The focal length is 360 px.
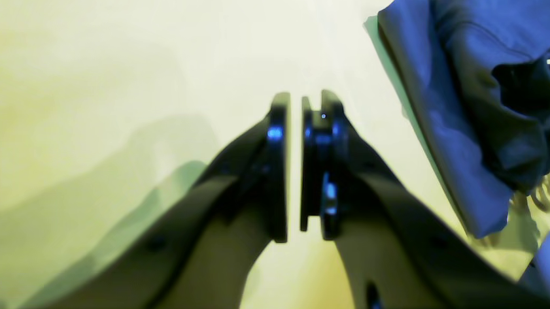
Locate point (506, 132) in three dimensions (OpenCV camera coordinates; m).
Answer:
(0.194, -0.018, 0.282)

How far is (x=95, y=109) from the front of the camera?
0.15m

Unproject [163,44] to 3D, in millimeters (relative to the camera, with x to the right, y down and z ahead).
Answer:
(-53, -53, 173)

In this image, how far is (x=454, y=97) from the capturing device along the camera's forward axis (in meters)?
0.29

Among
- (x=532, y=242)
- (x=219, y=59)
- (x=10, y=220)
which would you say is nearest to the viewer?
(x=10, y=220)

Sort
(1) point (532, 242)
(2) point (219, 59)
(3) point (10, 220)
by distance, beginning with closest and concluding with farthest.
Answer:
(3) point (10, 220) → (2) point (219, 59) → (1) point (532, 242)

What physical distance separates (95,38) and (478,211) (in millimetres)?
279

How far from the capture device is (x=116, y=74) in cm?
15.9

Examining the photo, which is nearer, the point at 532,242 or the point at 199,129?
the point at 199,129

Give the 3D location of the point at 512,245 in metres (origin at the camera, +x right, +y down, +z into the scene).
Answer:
(0.209, 0.081, 0.301)

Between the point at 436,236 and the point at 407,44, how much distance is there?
0.23m

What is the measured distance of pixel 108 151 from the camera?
15.2 centimetres

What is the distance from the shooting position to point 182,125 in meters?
0.17

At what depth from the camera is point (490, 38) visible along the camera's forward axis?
280 mm

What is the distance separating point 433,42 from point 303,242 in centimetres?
20.7

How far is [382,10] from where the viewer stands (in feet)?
0.85

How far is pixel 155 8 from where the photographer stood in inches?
6.85

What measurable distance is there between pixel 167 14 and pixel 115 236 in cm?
10.6

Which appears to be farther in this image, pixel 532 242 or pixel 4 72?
pixel 532 242

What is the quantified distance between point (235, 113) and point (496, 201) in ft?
0.79

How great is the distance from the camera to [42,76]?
145 millimetres

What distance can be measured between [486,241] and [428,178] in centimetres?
8.5
